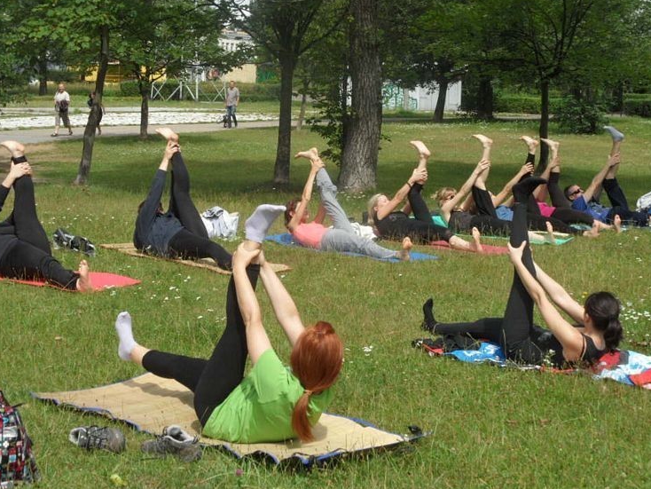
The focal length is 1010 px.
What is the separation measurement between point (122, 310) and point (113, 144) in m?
24.0

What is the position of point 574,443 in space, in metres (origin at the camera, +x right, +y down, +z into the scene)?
(1.43, 1.14, 5.80)

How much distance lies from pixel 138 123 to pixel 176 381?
37135 mm

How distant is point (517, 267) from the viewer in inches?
300

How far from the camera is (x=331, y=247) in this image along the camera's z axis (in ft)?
41.4

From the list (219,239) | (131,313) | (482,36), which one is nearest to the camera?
(131,313)

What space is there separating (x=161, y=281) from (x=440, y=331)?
3.39 metres

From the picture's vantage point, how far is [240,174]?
24.4 meters

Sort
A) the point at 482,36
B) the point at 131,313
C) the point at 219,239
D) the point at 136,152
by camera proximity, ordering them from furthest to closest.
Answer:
the point at 136,152, the point at 482,36, the point at 219,239, the point at 131,313

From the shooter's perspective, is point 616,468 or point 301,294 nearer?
point 616,468

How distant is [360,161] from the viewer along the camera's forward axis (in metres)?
19.7

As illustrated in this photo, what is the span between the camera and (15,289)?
393 inches

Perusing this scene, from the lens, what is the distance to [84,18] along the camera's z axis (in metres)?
17.0

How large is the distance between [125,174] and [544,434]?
19.3 metres

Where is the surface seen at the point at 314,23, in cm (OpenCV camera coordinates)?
(-24, -476, 2179)

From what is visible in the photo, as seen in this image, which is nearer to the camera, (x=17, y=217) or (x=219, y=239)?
(x=17, y=217)

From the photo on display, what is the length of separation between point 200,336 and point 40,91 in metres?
59.7

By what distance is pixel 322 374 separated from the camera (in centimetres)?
526

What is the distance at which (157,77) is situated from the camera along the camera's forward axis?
29.3m

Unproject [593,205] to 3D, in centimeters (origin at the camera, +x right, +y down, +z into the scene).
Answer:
(431, -63, 1619)

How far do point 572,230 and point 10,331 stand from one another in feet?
29.0

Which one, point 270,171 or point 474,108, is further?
point 474,108

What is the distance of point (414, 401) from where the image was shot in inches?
264
